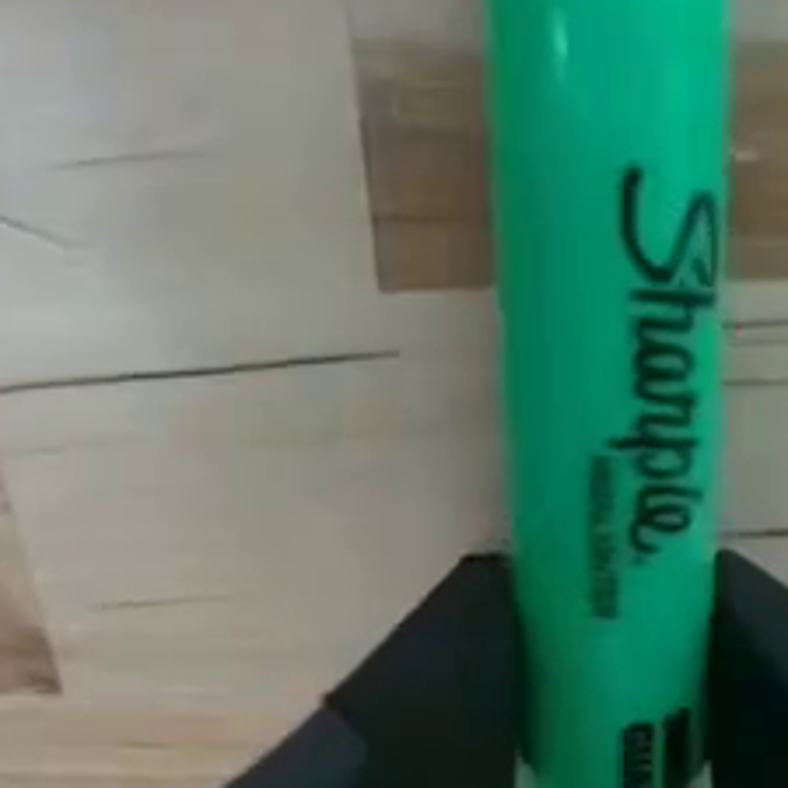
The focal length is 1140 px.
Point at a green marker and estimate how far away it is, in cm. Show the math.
Location: (607, 306)
Endpoints: (503, 387), (716, 384)
Apparent size = √((716 − 503)² + (387 − 384)²) = 213 px
Physical size ≈ 1.4 cm
Depth = focal length × physical size ÷ apparent size = 1140 × 1.4 ÷ 213 = 7.5 cm
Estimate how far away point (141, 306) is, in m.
0.09
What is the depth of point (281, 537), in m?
0.10
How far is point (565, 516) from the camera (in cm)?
7.9
